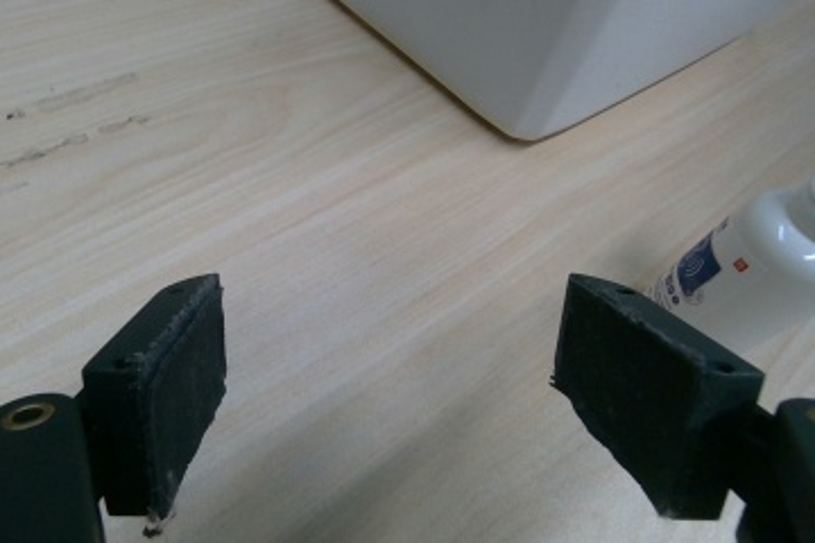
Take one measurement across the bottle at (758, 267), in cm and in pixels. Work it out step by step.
Real span ~ 3.1 cm
Edge pixels: (729, 216), (791, 324)
Apparent span = sqrt((791 - 729)**2 + (324 - 216)**2) = 125 px
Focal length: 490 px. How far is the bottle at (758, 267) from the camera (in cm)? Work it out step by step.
Depth = focal length * real span / apparent span = 490 * 3.1 / 125 = 12.2 cm
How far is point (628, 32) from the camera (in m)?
0.164
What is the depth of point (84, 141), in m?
0.178
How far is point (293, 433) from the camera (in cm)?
13.0
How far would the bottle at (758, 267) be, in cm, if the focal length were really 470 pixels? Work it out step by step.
Depth = focal length * real span / apparent span = 470 * 3.1 / 125 = 11.7 cm
